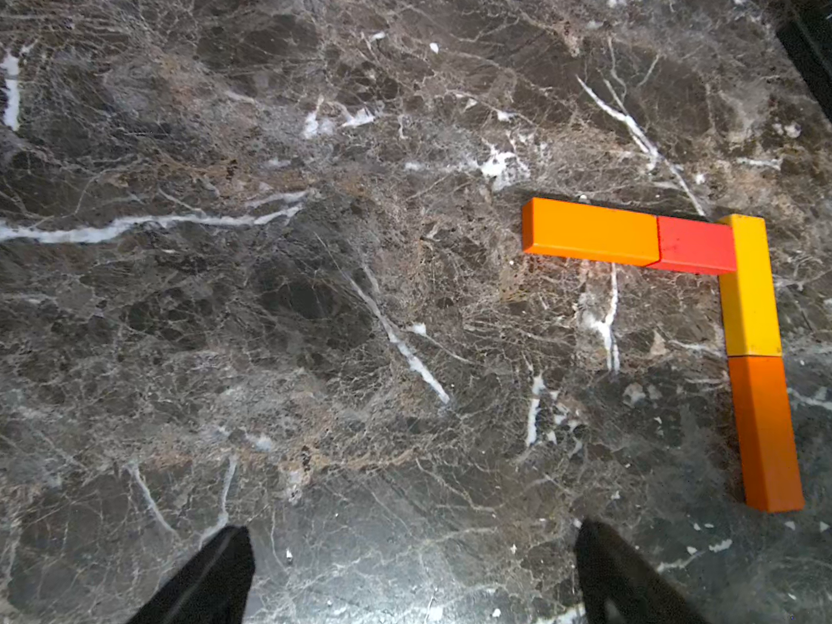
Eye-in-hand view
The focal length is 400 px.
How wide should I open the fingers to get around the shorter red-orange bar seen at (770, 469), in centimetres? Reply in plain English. Side to side, the width of the shorter red-orange bar seen at (770, 469) is about 3.4 centimetres.
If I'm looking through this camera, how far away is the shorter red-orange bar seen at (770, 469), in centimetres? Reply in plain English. The shorter red-orange bar seen at (770, 469) sits 25.2 centimetres from the camera.
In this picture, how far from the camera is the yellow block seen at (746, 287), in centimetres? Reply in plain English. The distance between the lens and the yellow block seen at (746, 287) is 27.0 centimetres.
